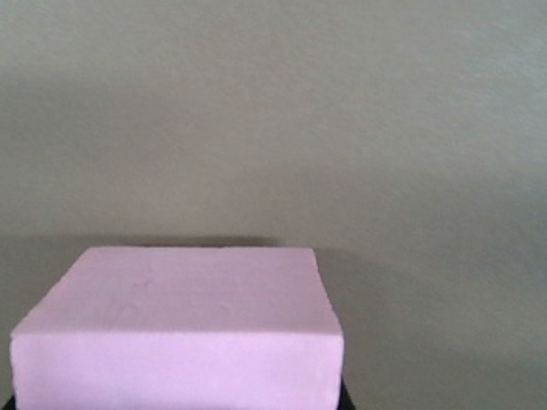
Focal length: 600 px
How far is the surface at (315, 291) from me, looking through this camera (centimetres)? 14.1 centimetres or so.
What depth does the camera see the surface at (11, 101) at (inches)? About 6.9 inches.
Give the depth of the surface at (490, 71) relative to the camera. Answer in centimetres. Maybe 18.0 centimetres.
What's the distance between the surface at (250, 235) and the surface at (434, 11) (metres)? Just about 0.086 metres.
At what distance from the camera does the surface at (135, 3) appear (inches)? Its depth is about 6.7 inches.
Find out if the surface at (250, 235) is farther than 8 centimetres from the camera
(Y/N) Y
